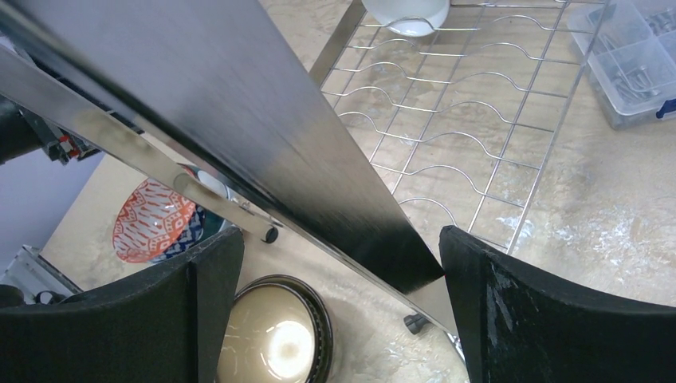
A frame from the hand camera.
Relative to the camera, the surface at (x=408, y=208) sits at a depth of 38.2 centimetres.
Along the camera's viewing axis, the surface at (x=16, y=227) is 65.0 centimetres out.
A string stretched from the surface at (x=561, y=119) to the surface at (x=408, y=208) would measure 17.5 centimetres.
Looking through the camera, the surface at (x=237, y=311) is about 33.8 centimetres away.
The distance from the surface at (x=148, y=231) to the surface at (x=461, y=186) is 36.7 centimetres.
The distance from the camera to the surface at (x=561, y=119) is 33.9 centimetres.
